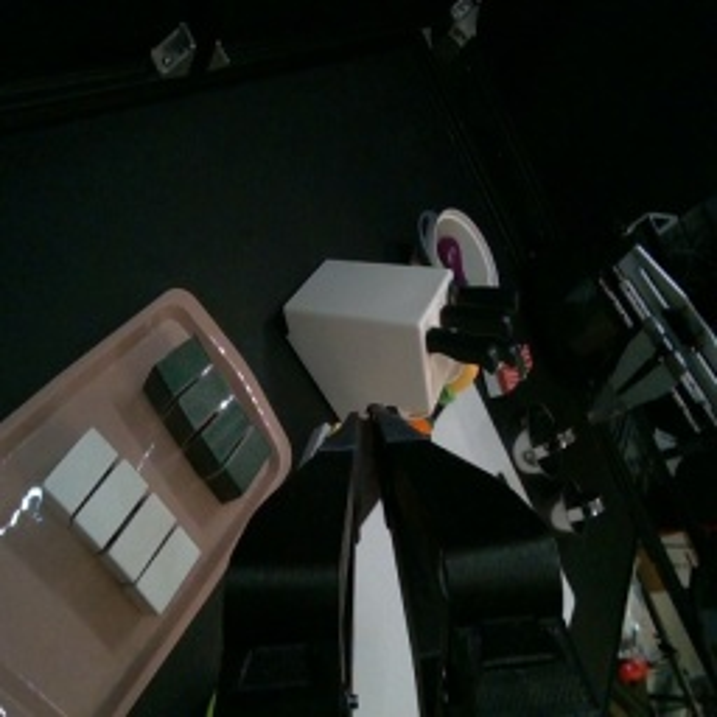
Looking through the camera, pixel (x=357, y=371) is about 36.9 centimetres away.
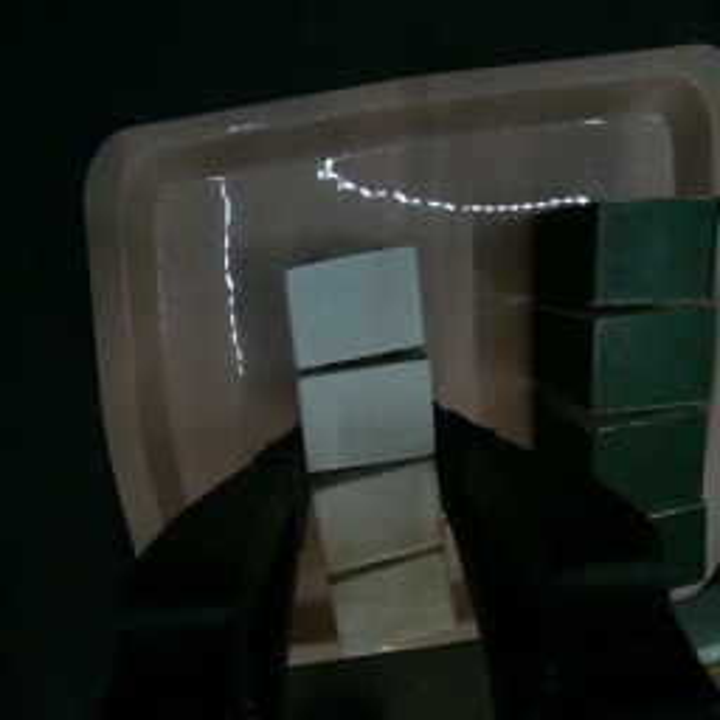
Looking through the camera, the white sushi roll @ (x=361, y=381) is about 11.4 centimetres away.
